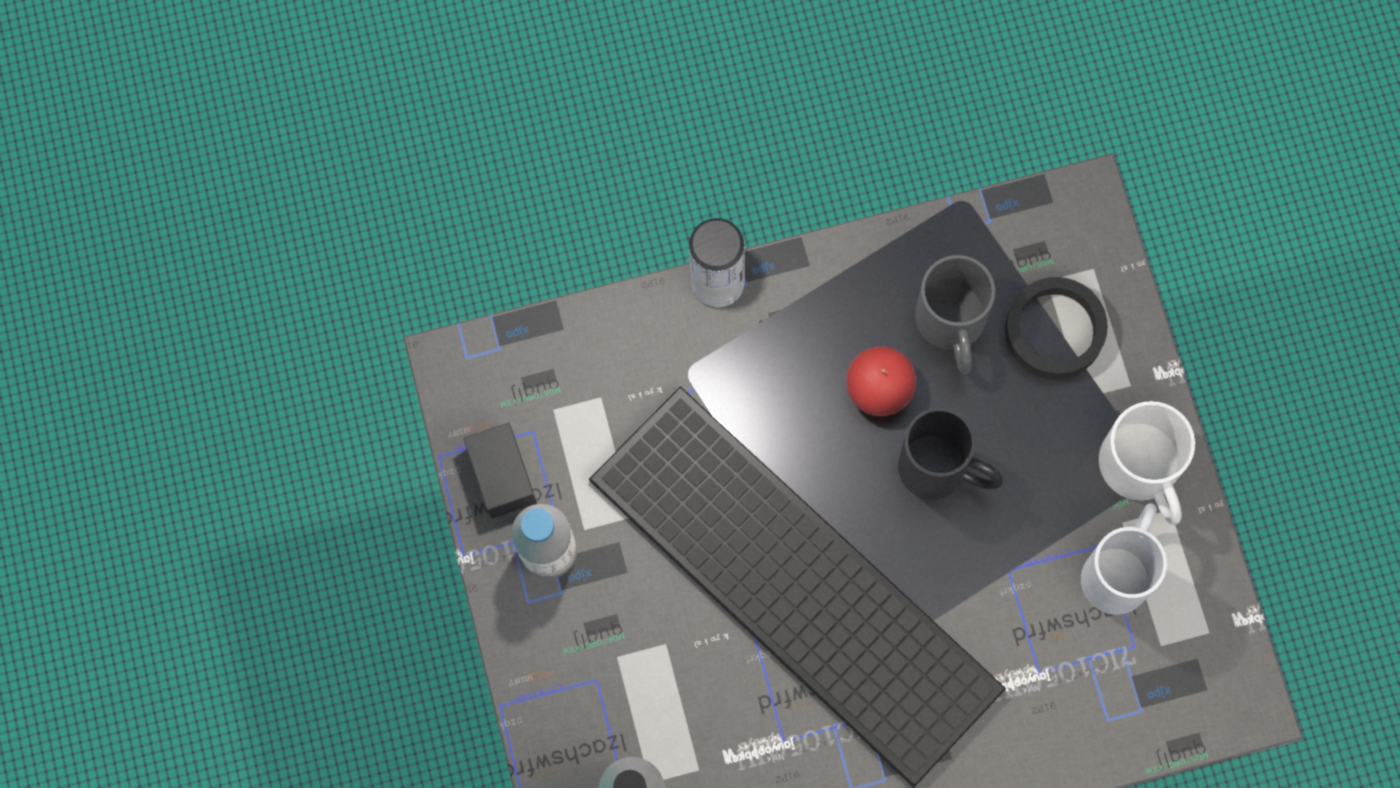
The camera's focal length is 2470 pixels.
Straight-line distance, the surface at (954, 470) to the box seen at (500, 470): 0.44 metres.
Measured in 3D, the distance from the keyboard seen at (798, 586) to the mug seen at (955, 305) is 0.33 metres.
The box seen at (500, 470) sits 2.39 metres from the camera.
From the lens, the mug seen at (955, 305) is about 2.47 metres away.
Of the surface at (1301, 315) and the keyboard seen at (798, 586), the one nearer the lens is the keyboard seen at (798, 586).
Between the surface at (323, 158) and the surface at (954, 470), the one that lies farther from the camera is the surface at (323, 158).
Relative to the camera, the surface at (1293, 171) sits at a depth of 3.47 metres.
